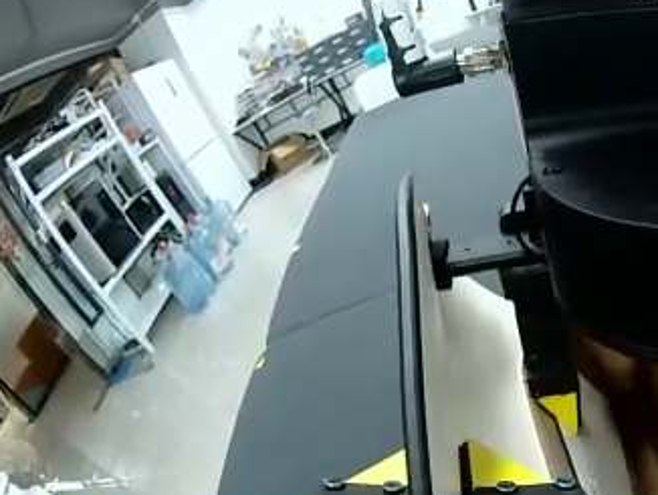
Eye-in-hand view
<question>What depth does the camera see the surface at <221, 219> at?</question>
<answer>around 385 centimeters</answer>
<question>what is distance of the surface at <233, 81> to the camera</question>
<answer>around 536 centimeters</answer>
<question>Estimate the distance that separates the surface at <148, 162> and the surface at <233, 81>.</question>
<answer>around 179 centimeters</answer>
